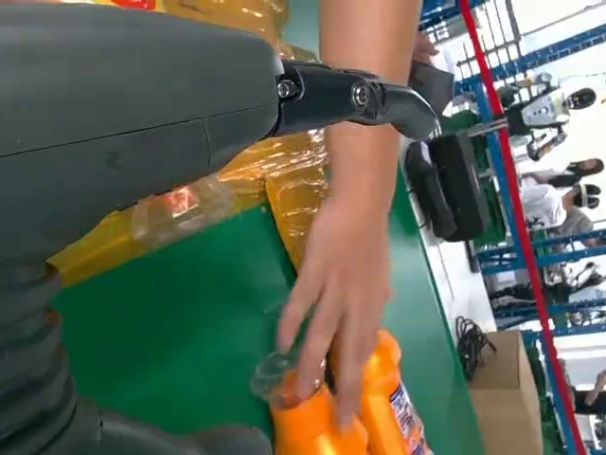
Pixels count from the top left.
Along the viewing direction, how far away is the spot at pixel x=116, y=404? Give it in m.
~0.231 metres

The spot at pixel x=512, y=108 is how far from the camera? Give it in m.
~3.081 metres

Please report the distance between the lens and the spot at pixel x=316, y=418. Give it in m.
~0.295 metres

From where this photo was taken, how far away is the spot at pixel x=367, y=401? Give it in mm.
~340 millimetres

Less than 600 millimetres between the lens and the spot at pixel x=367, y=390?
yes

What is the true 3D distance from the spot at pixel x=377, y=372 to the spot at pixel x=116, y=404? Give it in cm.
~20.2 centimetres

